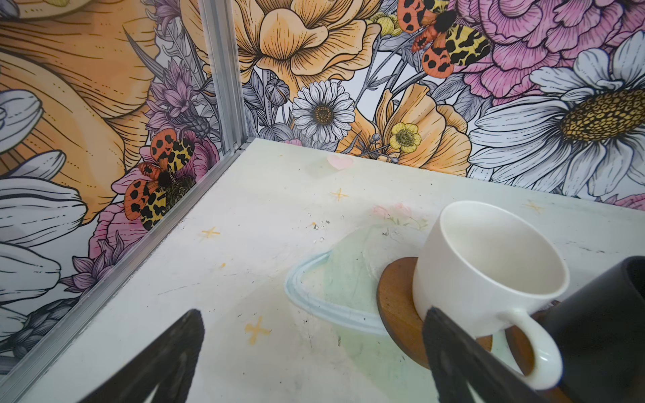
**Question:** Whether the brown disc coaster @ (401, 321) is to the gripper's right.
**Answer:** Yes.

**Question:** how far forward along the gripper's axis is the brown disc coaster @ (401, 321) relative to the finger tips
**Answer:** 8 centimetres.

